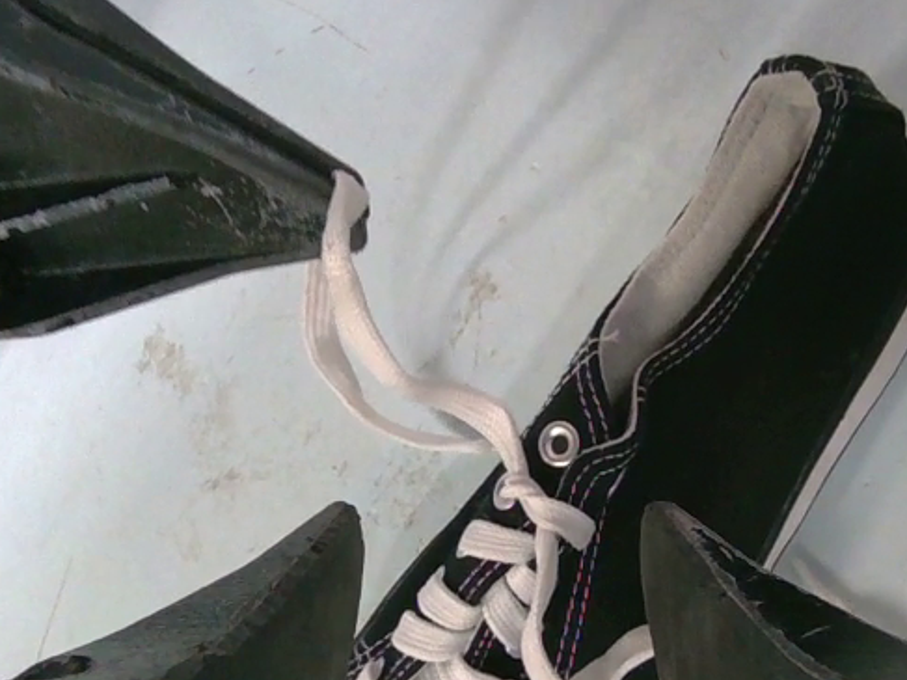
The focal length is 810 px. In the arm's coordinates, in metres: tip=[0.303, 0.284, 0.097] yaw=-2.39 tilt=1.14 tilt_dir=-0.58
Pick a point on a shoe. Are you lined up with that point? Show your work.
Shoe: pixel (742, 351)
Where the gripper would land if lowered vertically: (555, 526)
Gap right in the image ~ 0.038 m
Gap up in the image ~ 0.039 m
Image right, in the arm's axes = (cos(yaw), sin(yaw)) = (cos(-2.39), sin(-2.39)) = (-0.731, -0.683)
Image up, in the arm's axes = (-sin(yaw), cos(yaw)) = (0.683, -0.731)
Move = gap right * image right + gap up * image up = 0.038 * (-0.731, -0.683) + 0.039 * (0.683, -0.731) = (-0.001, -0.054) m
Target = tip + move = (0.303, 0.284) + (-0.001, -0.054) = (0.302, 0.230) m
Length of the move = sqrt((-0.001)**2 + (-0.054)**2) = 0.054 m
Lined up (within 0.02 m)? 0.054 >= 0.02, so no
